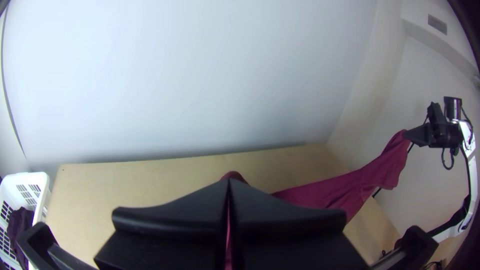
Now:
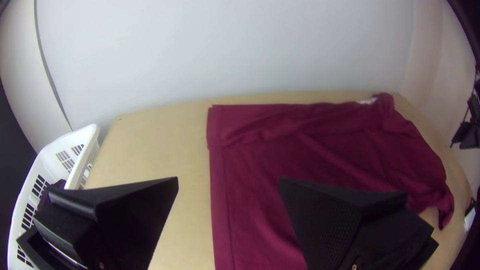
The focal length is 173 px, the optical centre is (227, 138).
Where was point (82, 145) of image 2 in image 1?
[37, 185]
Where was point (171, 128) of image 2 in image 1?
[99, 188]
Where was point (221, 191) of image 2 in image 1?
hidden
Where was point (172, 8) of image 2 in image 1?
[103, 75]
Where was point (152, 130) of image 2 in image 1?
[86, 187]
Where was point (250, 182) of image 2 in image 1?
hidden
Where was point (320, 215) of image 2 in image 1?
on the gripper
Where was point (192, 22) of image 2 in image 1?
[118, 90]
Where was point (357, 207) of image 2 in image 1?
on the gripper
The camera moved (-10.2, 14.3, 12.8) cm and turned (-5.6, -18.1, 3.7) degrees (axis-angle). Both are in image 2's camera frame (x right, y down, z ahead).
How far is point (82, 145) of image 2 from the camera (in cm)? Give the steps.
Same point in image 1: (37, 185)
Lens distortion: too large to triangulate
Estimated depth ≈ 37.0 cm
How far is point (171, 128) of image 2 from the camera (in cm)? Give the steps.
Same point in image 1: (99, 188)
Lens distortion: too large to triangulate
Estimated depth ≈ 36.5 cm
